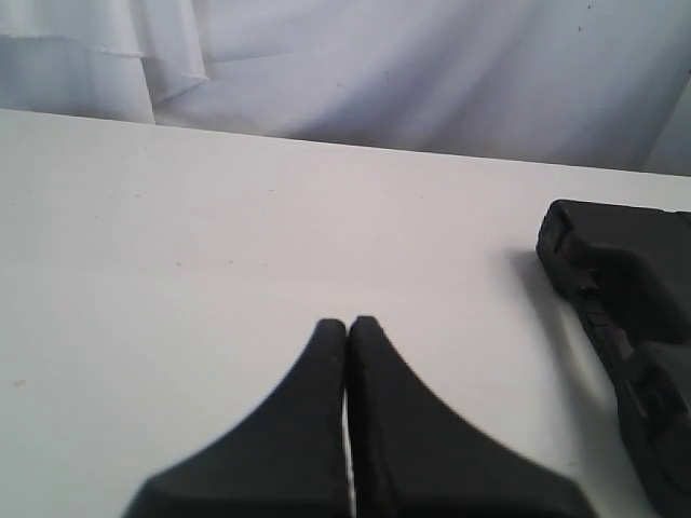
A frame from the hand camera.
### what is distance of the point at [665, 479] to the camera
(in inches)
10.9 inches.

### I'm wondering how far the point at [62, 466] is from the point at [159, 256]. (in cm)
19.8 centimetres.

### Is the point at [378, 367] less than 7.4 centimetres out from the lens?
No.

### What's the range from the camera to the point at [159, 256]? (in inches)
18.0 inches.

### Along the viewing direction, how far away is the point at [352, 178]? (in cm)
61.0 centimetres.

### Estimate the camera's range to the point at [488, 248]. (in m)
0.503 metres.

